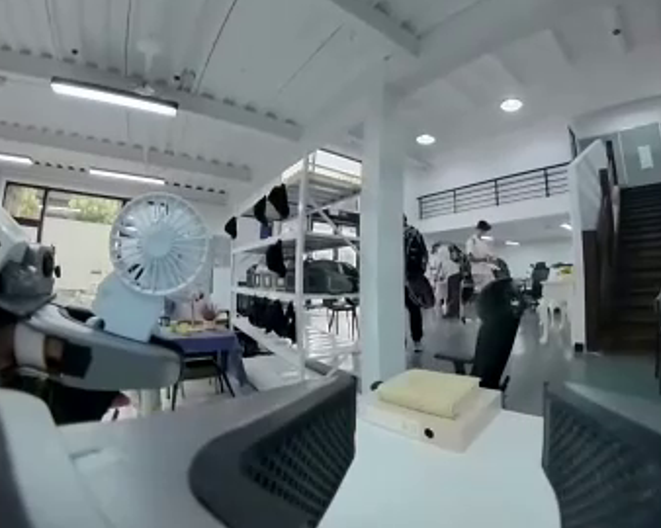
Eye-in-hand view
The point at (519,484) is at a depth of 14.9 inches.
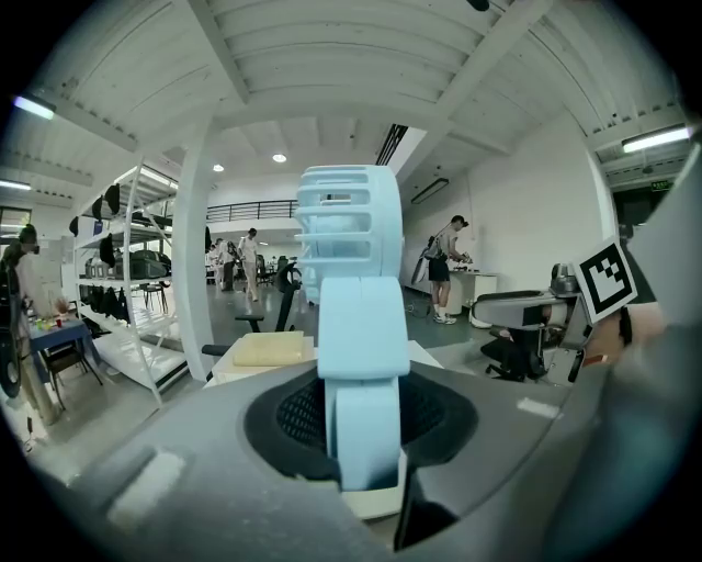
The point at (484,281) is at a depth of 70.9 inches.
